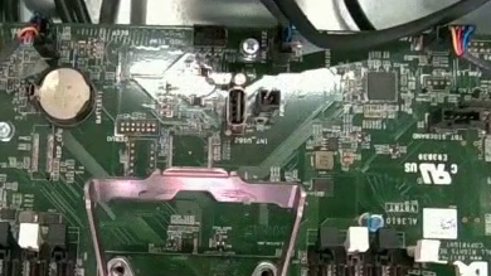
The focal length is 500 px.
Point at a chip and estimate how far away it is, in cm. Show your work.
Location: (380, 83)
Edge pixels: (365, 86), (397, 86)
Size in pixels = 397 − 365 = 32 px
Real size ≈ 1.2 cm
Depth = focal length × real size ÷ size in pixels = 500 × 1.2 ÷ 32 = 18.8 cm
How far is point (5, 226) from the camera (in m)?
0.175
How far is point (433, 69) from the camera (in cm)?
19.5
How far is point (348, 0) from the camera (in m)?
0.203
